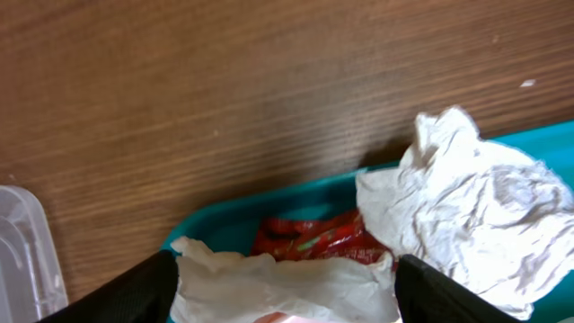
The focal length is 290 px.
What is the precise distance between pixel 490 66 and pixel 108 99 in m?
0.225

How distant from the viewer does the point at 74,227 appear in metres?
0.174

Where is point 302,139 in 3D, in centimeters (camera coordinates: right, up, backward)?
(0.9, 1.2, -16.8)

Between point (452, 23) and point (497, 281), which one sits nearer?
point (497, 281)

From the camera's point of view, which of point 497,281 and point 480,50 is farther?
point 480,50

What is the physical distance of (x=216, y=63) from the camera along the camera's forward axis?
174 mm

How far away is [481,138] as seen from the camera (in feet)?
0.529

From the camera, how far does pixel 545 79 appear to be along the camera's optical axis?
161 millimetres

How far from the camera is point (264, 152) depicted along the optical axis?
0.169 meters

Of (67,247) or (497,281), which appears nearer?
(497,281)

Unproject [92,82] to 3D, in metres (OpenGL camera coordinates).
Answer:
(-0.120, 0.049, -0.179)

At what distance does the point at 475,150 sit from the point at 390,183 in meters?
0.039

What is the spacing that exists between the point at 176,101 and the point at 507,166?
17.3 cm

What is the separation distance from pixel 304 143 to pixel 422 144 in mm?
68

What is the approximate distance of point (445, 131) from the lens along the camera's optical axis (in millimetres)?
117

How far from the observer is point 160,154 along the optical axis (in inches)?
6.82

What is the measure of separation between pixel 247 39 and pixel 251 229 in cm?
11.1

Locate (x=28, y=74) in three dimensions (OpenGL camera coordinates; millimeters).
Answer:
(-162, 55, -182)

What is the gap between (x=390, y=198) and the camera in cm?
11.3

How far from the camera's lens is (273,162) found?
6.64 inches

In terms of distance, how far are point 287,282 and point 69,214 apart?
5.74 inches
